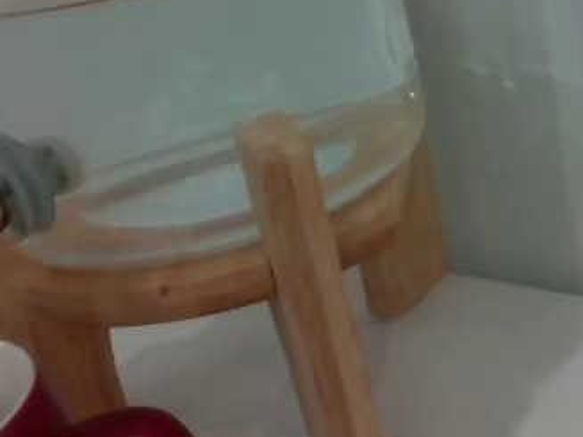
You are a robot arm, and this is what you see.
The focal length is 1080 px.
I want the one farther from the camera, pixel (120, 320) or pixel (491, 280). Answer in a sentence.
Pixel (491, 280) is further away.

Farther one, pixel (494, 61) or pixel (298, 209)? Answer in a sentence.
Pixel (494, 61) lies farther out.

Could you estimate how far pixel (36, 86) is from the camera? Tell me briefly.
Looks like 30.9 cm.

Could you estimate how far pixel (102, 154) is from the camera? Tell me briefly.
Approximately 31.7 cm.

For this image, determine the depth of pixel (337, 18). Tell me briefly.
Depth: 31.4 cm.

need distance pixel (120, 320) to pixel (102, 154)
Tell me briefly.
~4.8 cm

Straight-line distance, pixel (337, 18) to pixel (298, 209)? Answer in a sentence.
I get 6.9 cm.

